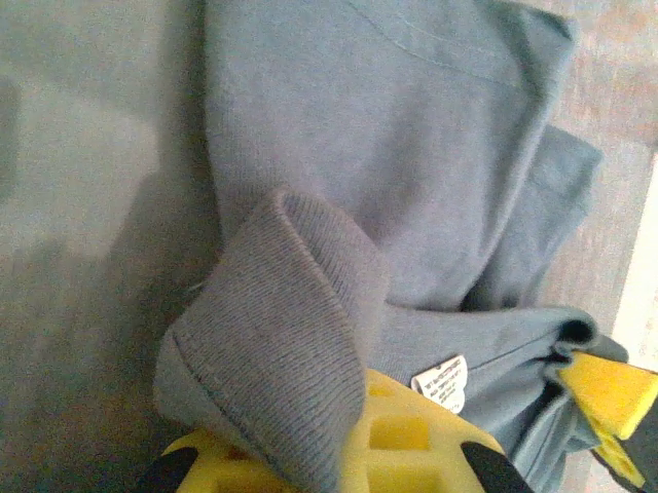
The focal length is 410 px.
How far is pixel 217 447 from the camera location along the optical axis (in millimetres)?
63

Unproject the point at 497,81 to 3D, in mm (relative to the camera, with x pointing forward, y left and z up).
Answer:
(140, -60, 58)

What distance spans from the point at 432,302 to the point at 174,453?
0.374ft

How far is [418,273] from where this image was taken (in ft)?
0.47

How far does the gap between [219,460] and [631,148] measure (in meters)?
0.45

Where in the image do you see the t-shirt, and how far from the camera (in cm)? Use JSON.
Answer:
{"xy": [391, 123], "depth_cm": 12.1}

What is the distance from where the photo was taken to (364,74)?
0.11 meters

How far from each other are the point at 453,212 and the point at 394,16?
67mm

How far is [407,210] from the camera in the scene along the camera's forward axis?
5.19 inches

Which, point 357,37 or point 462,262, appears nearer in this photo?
point 357,37

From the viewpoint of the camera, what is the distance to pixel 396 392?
0.08m

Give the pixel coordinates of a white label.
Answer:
[440,382]

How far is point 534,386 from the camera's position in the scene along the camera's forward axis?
19.7cm

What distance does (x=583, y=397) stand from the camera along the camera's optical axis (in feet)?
0.64

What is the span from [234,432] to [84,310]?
0.117 feet

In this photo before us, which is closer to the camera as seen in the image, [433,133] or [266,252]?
[266,252]

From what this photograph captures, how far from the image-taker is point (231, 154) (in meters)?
0.09

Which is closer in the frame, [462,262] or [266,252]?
[266,252]

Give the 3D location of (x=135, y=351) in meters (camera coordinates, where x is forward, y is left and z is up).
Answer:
(0.079, 0.037, -0.020)
